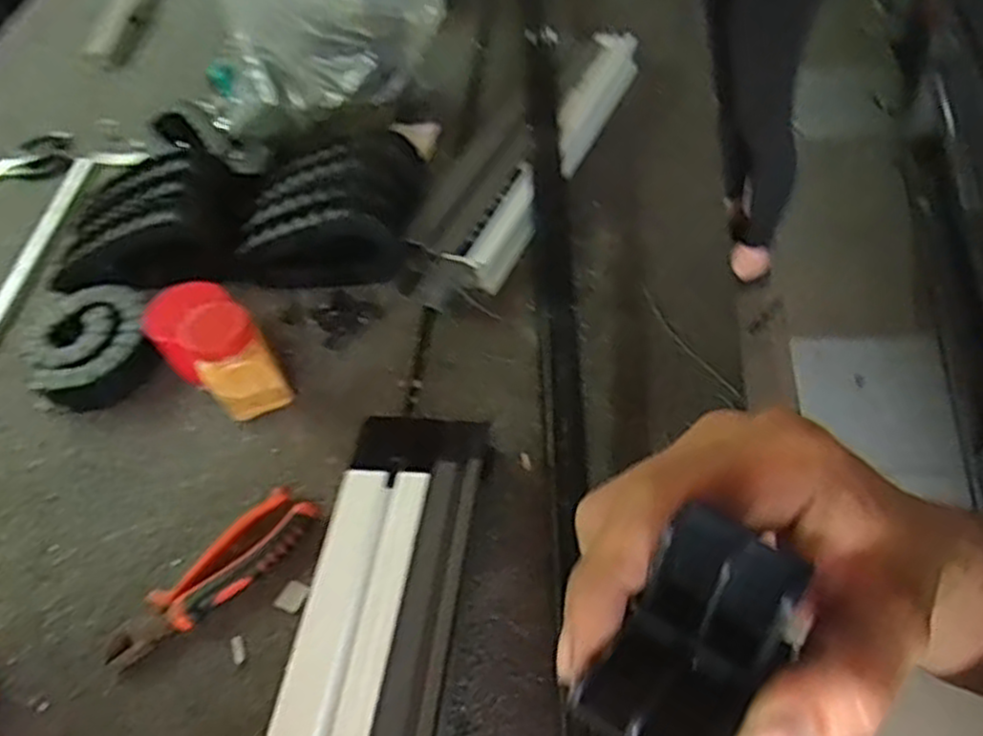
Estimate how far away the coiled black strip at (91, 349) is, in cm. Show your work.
Edge pixels: (23, 357), (159, 357)
Real span parallel to the image plane ~ 11.0 cm
Span in pixels = 159 - 23 = 136 px
Focal length ~ 760 px
Distance from the camera = focal length * real span / span in pixels = 760 * 11.0 / 136 = 61.5 cm
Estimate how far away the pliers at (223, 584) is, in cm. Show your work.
Edge pixels: (109, 665), (307, 499)
Real span parallel to the image plane ~ 17.0 cm
Span in pixels = sqrt((307 - 109)**2 + (665 - 499)**2) = 258 px
Distance from the camera = focal length * real span / span in pixels = 760 * 17.0 / 258 = 50.1 cm
